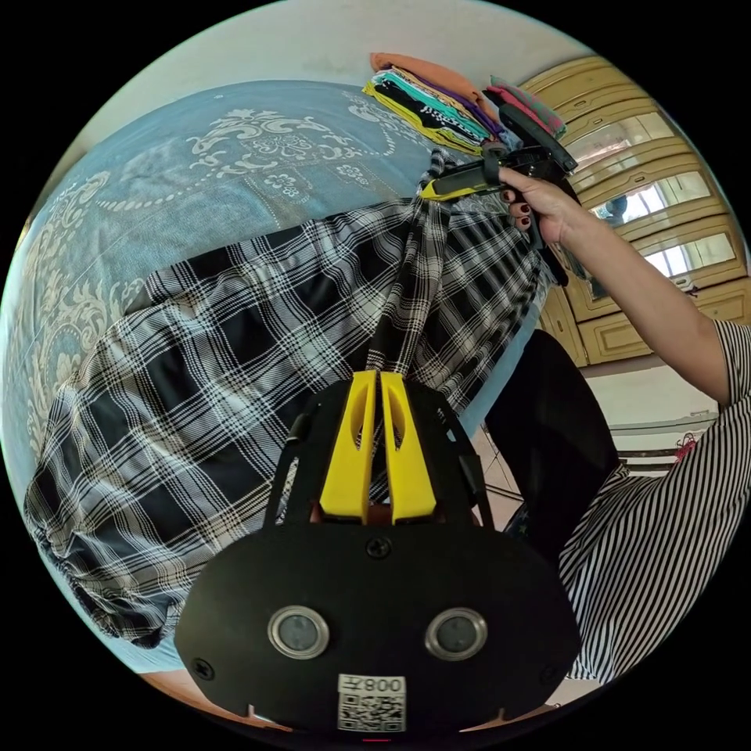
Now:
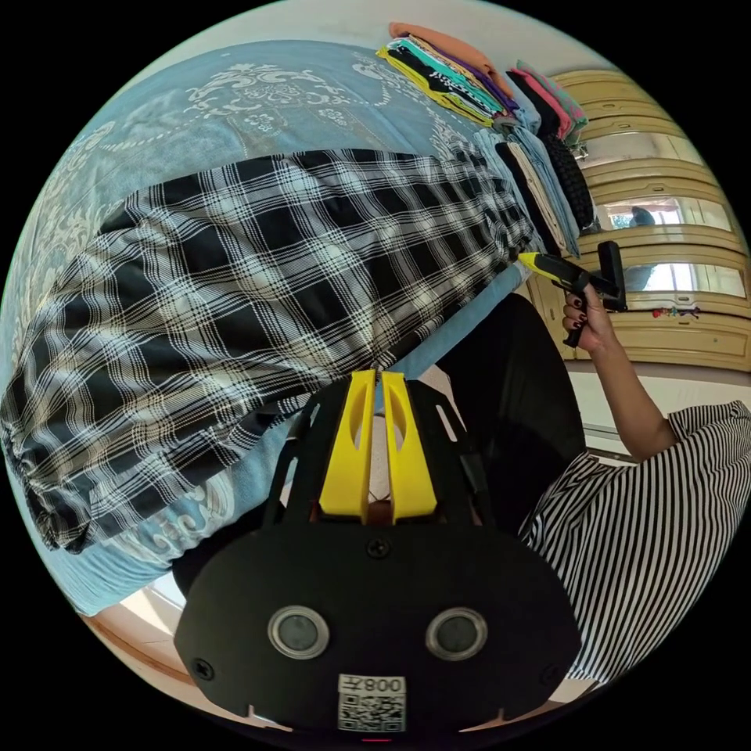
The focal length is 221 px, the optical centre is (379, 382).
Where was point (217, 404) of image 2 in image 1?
hidden
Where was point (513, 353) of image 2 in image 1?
[541, 389]
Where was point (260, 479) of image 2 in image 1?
hidden
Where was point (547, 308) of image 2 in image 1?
[554, 321]
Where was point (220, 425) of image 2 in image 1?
hidden
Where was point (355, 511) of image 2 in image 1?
on the gripper
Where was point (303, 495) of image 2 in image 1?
on the gripper
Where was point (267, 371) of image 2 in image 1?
hidden
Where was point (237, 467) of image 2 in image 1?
hidden
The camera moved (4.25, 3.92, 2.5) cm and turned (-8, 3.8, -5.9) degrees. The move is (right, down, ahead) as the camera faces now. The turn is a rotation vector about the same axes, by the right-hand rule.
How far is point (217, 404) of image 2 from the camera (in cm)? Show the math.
Same point in image 1: hidden, so can't triangulate
Depth ≈ 13.8 cm
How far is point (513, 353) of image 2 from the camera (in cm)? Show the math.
Same point in image 1: (541, 389)
Lens distortion: too large to triangulate
Depth ≈ 31.2 cm
